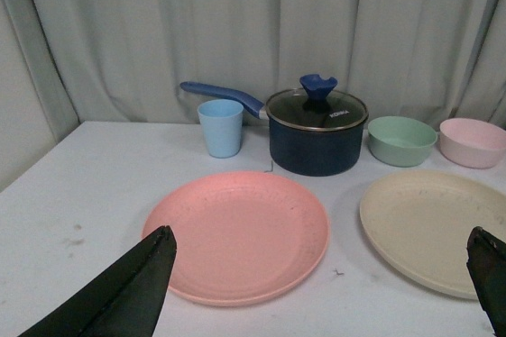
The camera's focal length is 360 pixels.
Prompt: Approach-axis distance from fingertips to the pink plate at <250, 229>, please. No need to be exact.
Response: Around 28 cm

Prompt: Would the gripper still be short of the beige plate at <420, 214> after advancing 13 cm in the direction it points? Answer yes or no.
Response: Yes

Prompt: Should you shift left or right to be lined up with the beige plate at <420, 214>?
Response: Right

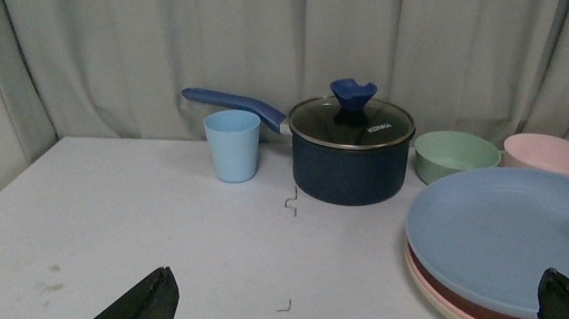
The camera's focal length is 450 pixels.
Prompt: Approach-axis distance from fingertips to the blue plate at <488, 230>, please. No need to be exact.
Response: Around 33 cm

Prompt: Should you shift left or right to be lined up with the blue plate?
Response: Right

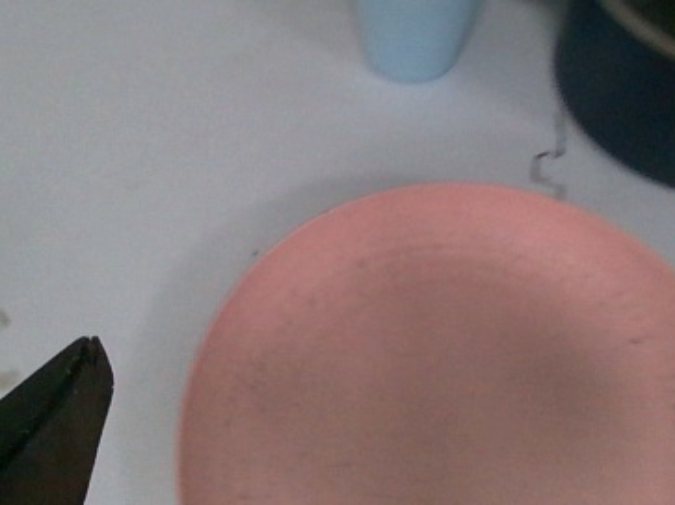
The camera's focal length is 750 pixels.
Prompt: Approach-axis distance from fingertips to the pink plate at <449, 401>, please. No need to be exact.
Response: Around 15 cm

Prompt: Should you shift left or right to be lined up with the pink plate?
Response: Right

